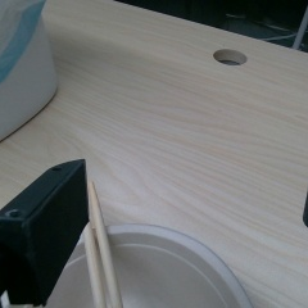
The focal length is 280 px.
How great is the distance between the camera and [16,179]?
0.815 feet

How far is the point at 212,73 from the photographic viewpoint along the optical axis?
0.372 m

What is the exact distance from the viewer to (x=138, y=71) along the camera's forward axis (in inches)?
14.70

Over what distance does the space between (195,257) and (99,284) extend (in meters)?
0.054

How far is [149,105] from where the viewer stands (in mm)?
322

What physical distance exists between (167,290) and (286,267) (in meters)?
0.089

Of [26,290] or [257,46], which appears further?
[257,46]

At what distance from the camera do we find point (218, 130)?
293mm

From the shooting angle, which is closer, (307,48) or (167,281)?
(167,281)

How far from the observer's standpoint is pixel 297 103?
1.075ft

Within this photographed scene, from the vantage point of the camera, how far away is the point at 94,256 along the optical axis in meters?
0.157

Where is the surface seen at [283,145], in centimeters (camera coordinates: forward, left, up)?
(27.7, -13.2, 0.8)

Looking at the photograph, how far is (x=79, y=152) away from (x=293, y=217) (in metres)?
0.199

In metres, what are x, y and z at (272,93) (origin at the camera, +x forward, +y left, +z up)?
(0.341, -0.149, 0.076)

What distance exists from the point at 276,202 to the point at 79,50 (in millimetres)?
339

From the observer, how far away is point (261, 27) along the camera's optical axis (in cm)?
210.7

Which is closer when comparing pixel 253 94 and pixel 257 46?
pixel 253 94
